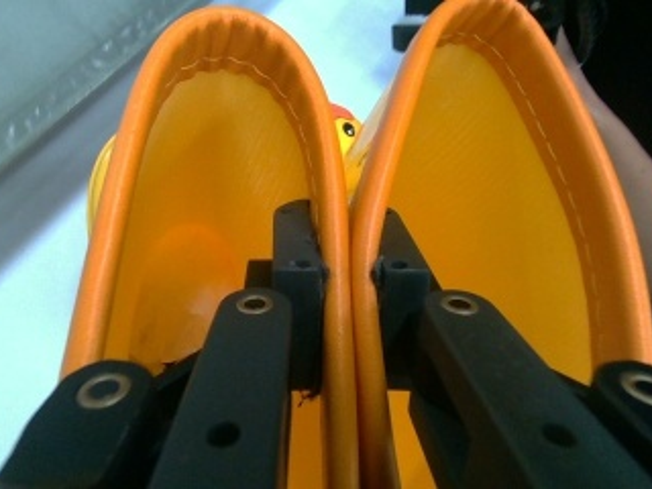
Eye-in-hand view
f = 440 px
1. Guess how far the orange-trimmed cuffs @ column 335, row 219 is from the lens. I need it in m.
0.10 meters.
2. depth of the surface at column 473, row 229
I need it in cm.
19 centimeters.
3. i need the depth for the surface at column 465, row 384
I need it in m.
0.06 meters.
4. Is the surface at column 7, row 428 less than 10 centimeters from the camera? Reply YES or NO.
NO.
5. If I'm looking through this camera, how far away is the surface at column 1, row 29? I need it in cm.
30 centimeters.
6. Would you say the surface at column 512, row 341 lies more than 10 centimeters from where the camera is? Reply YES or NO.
NO.
